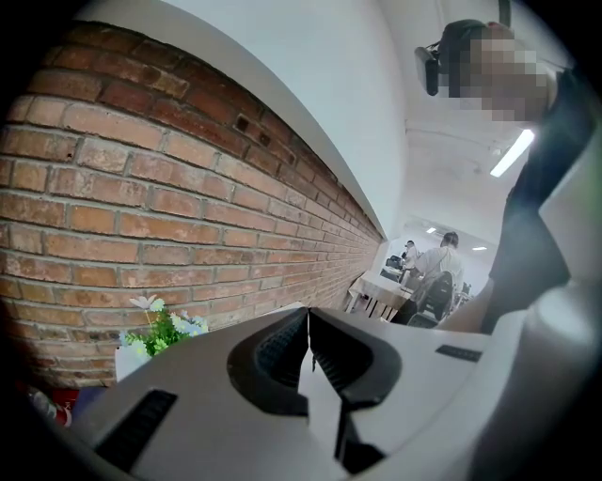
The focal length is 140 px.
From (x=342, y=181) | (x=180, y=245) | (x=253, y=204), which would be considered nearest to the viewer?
(x=180, y=245)

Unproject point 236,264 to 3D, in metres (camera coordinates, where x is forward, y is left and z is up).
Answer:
(0.417, 0.206, -0.076)

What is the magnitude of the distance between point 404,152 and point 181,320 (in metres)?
2.681

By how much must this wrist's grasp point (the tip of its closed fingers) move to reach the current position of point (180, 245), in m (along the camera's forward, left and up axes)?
(0.165, 0.297, 0.040)

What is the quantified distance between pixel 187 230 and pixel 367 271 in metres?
2.417

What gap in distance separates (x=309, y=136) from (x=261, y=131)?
14.1 cm

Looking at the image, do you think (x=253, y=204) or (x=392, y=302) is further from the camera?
(x=392, y=302)

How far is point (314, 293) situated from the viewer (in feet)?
3.139

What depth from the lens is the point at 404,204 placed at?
8.405 feet

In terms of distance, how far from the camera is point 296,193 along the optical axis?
52.1 centimetres

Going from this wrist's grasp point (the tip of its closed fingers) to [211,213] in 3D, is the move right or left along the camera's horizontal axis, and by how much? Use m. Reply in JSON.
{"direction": "left", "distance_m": 0.235}

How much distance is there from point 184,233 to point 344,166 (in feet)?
1.783

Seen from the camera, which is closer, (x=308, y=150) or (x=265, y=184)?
(x=265, y=184)

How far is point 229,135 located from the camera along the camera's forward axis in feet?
0.910

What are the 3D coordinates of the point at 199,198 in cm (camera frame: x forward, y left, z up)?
(28.3, 23.9, 9.7)

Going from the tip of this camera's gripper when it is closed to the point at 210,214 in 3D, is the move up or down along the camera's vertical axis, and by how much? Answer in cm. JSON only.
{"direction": "up", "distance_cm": 11.6}

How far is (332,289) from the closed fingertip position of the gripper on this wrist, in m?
1.244

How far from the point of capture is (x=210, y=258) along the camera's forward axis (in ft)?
1.131

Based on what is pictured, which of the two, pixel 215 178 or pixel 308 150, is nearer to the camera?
pixel 215 178

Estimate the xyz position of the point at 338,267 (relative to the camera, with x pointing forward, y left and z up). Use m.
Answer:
(1.161, -0.297, -0.229)

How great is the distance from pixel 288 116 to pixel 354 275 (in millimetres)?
1842

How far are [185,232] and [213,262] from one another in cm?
11.3

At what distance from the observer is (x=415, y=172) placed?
246.9cm

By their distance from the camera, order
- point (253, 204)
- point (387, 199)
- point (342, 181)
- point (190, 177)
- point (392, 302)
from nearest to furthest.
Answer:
1. point (190, 177)
2. point (253, 204)
3. point (342, 181)
4. point (387, 199)
5. point (392, 302)

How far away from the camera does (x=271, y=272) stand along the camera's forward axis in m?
0.549

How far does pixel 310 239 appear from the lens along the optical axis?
69.5cm

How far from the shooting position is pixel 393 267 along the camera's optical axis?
3.739 m
